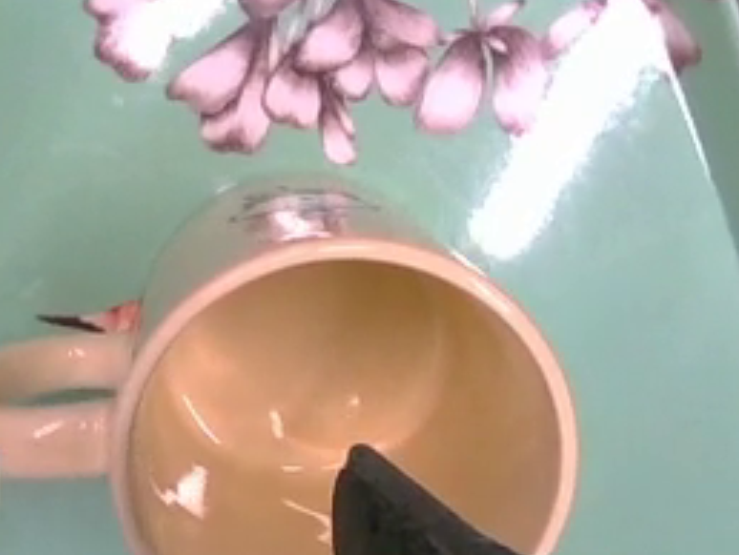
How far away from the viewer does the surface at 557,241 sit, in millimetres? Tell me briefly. About 290 mm.
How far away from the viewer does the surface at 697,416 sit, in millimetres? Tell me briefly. About 305 mm.
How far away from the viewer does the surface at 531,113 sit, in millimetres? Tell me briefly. About 283 mm.
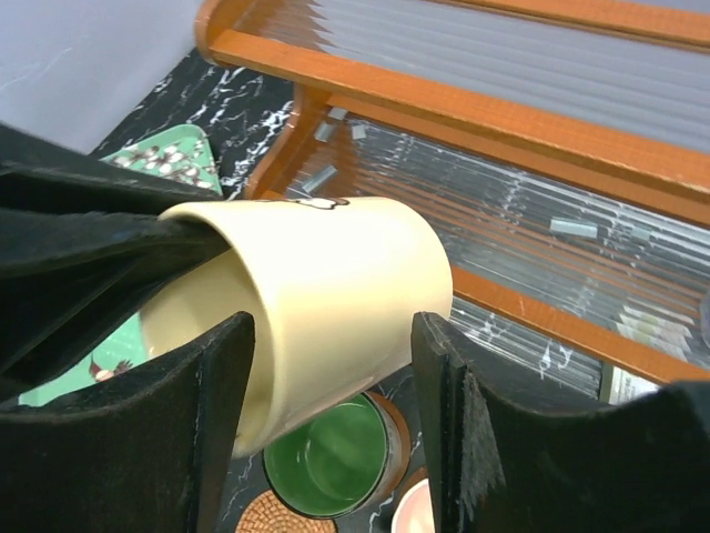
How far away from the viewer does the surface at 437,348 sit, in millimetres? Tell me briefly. About 106 mm.
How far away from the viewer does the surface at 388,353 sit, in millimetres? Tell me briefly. About 152 mm.
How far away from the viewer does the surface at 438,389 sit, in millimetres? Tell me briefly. About 101 mm.
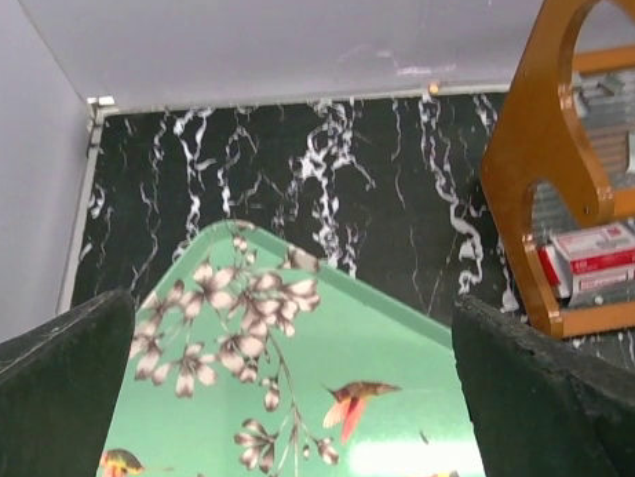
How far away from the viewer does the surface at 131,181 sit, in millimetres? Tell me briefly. About 583 mm.
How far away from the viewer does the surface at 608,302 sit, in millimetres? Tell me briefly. About 491 mm.
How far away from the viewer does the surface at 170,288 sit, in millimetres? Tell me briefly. About 515 mm.
